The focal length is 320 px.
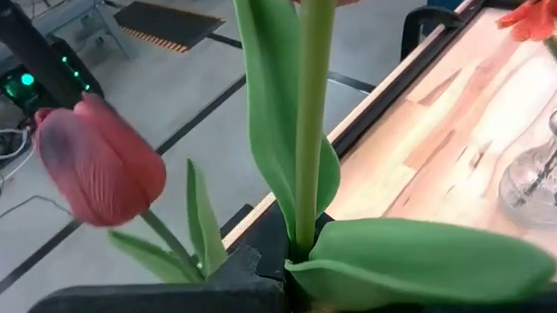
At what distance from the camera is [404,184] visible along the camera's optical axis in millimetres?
432

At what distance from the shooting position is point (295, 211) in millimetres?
86

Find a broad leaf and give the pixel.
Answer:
[422,264]

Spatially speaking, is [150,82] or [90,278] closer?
[90,278]

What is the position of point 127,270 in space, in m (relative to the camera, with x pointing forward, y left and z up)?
(1.413, 0.679, -0.512)

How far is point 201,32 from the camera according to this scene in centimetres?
269.2

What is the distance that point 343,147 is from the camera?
481 millimetres

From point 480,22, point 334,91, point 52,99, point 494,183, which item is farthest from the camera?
point 52,99

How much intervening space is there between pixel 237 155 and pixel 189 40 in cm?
142.6

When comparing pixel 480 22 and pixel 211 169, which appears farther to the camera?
pixel 211 169

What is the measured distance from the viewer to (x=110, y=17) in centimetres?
255.3

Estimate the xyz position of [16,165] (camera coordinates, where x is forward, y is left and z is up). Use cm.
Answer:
(208.4, 176.3, -6.0)

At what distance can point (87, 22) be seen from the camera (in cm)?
251.2

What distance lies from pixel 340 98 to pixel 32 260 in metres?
1.833

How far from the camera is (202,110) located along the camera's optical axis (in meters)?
2.033

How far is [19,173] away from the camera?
203.8 cm

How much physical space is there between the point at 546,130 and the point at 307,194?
0.502 metres

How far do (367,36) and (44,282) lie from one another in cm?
231.8
